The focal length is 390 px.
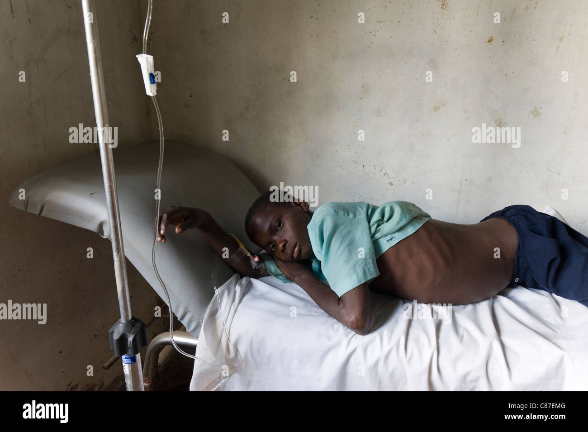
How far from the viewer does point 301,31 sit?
152 centimetres

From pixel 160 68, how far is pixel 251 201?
718mm

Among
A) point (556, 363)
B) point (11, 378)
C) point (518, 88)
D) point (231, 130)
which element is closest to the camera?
point (556, 363)

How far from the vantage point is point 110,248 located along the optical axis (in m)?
1.42

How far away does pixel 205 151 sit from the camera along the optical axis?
5.29 feet

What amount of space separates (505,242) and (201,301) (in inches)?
36.1

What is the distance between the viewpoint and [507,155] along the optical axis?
1.48m

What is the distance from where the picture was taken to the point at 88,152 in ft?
4.42

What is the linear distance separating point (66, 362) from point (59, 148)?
2.28 ft

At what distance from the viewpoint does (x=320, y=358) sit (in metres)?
0.96

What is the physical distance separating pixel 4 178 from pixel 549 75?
1754 mm

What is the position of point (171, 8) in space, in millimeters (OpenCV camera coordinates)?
(-494, -837, 1577)

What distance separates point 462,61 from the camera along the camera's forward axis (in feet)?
4.66

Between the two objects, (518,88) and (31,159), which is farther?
(518,88)

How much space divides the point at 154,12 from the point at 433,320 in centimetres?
155

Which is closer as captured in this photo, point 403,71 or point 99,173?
point 99,173

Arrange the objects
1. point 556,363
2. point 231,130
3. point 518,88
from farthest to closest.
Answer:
1. point 231,130
2. point 518,88
3. point 556,363

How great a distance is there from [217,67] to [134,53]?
0.33m

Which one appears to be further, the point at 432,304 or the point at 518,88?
the point at 518,88

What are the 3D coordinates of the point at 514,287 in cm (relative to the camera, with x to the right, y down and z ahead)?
(69, 22, 121)

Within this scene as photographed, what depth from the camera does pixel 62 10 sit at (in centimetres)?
119

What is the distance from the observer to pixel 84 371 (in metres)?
1.36

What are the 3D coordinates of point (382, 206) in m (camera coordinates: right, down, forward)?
(0.26, -0.03, 1.16)
